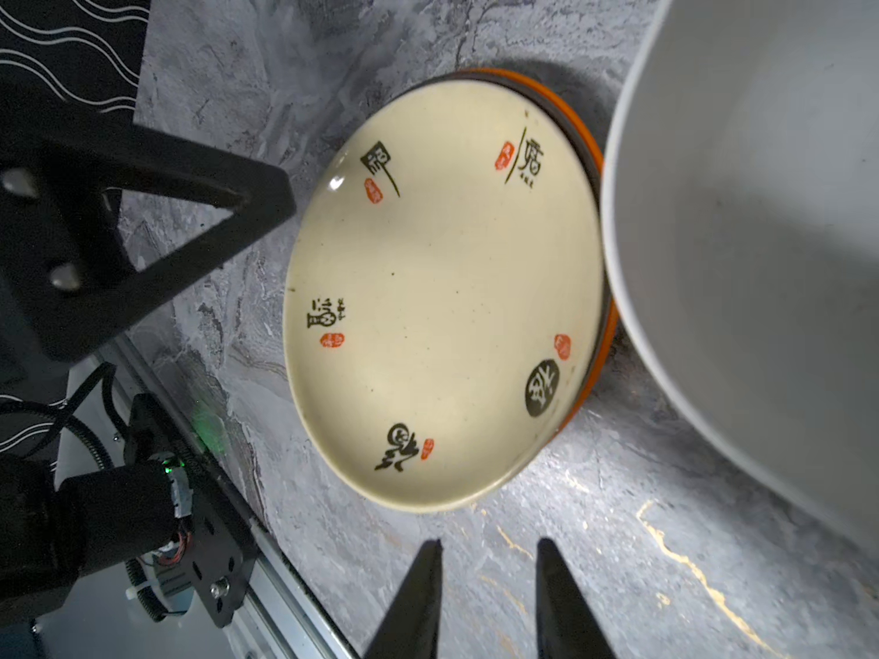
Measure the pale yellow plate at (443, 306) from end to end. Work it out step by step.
Real size ≈ 14.5 cm
Edges: (393, 507), (495, 85)
Size in pixels = √((495 - 393)² + (507 - 85)²) = 434 px
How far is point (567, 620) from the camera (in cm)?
6.8
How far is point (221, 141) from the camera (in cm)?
29.0
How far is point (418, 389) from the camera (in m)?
0.166
